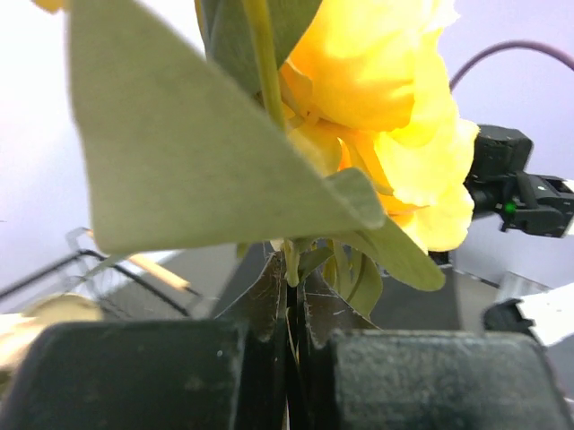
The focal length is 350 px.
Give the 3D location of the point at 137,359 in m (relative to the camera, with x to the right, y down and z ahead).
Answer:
(-0.014, 0.013, 0.032)

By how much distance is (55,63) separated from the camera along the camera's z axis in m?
0.596

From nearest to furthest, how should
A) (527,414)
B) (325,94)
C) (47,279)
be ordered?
(527,414) → (325,94) → (47,279)

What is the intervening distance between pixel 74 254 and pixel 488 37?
909 millimetres

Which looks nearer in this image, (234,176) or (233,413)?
(233,413)

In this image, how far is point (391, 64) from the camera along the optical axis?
8.6 cm

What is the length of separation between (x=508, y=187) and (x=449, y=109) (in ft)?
1.317

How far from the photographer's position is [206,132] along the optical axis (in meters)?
0.075

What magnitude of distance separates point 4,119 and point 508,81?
2.998 ft

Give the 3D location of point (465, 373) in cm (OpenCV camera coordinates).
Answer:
(1.5, 1.4, 3.1)

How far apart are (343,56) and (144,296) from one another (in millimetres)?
815

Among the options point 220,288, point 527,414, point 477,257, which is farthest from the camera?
point 477,257

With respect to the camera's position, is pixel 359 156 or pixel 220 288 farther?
pixel 220 288

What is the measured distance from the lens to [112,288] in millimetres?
805

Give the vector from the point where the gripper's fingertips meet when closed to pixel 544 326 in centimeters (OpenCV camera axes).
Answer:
(38.2, 14.9, 37.5)

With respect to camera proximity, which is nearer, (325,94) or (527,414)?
(527,414)

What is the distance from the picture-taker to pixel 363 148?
101 millimetres

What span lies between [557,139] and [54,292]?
1035 mm

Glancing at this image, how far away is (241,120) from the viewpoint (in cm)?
7.5

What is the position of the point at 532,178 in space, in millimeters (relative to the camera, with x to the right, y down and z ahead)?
(295, -45, 426)

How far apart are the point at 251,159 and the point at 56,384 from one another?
0.175ft

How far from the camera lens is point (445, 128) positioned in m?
0.096

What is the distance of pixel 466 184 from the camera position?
43.5cm

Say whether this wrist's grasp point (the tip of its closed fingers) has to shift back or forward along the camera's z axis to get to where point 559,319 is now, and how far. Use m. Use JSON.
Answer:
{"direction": "forward", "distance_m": 0.370}

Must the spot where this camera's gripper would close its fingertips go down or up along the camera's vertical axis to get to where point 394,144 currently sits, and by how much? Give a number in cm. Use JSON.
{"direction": "up", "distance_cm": 3.9}

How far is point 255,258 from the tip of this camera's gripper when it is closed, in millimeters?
768

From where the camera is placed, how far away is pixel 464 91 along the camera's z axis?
2.421 ft
